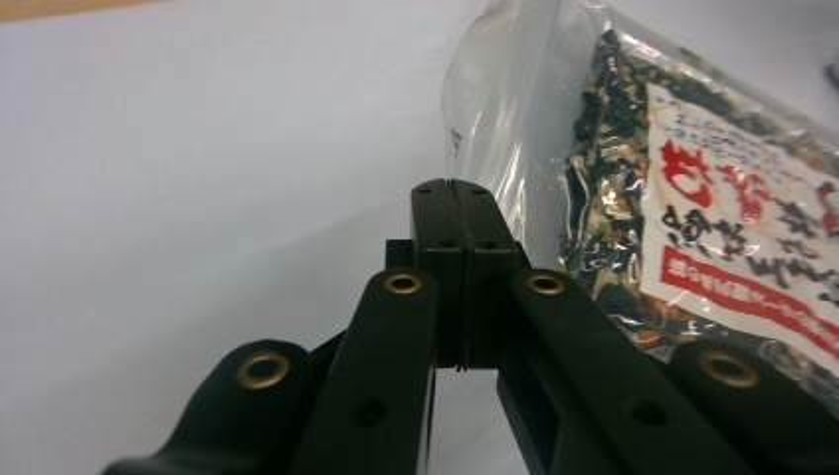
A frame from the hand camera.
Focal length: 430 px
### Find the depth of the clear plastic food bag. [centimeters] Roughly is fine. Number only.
15

